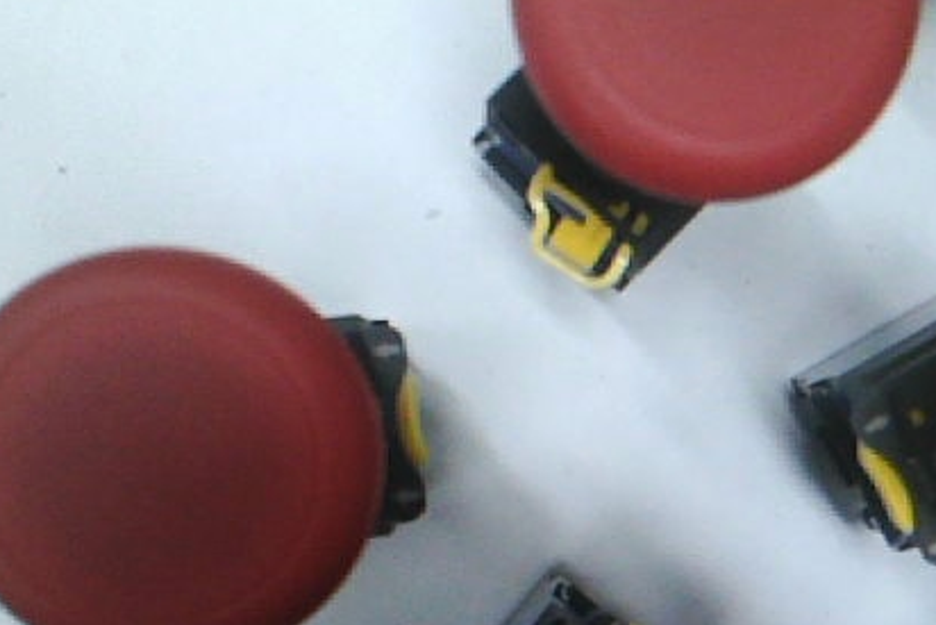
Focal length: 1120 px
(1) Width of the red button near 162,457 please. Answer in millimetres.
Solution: 38
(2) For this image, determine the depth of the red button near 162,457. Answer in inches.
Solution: 3.9
